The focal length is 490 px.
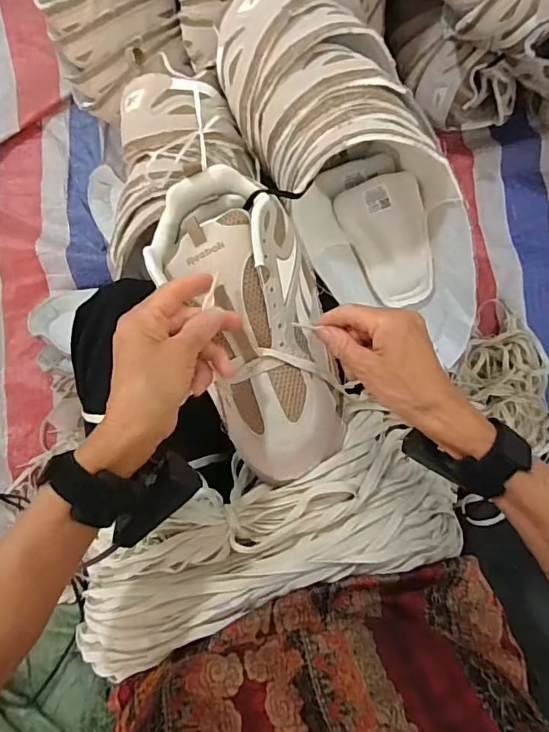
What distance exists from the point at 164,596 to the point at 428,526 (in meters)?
0.222

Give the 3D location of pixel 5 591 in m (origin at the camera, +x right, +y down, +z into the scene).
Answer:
(-0.154, 0.129, 0.282)

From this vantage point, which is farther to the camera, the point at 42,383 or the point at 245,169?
the point at 42,383

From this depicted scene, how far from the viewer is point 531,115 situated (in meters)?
0.774

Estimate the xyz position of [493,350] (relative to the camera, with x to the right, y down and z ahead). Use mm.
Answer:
(318, -23, 717)

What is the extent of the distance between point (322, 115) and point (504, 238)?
45.4cm

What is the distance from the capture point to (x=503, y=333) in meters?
0.733

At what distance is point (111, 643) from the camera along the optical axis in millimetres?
408

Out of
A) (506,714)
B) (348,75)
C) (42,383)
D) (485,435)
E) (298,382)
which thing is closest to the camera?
(506,714)

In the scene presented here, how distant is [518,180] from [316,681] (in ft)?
2.516

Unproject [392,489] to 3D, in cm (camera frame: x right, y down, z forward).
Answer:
(9.8, 10.2, 40.9)

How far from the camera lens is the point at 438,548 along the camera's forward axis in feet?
1.330

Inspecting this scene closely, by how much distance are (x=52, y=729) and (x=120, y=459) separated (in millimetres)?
596

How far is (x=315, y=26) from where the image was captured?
45.1cm

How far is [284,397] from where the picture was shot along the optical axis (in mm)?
387

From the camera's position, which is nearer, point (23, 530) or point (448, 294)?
point (23, 530)

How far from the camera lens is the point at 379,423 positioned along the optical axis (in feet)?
1.494

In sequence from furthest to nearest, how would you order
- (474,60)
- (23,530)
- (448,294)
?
(474,60) → (448,294) → (23,530)

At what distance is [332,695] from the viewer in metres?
0.285

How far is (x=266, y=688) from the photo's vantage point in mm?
285

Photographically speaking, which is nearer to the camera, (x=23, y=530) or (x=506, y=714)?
(x=506, y=714)

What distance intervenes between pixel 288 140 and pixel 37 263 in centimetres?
51.7

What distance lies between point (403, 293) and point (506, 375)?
0.922ft
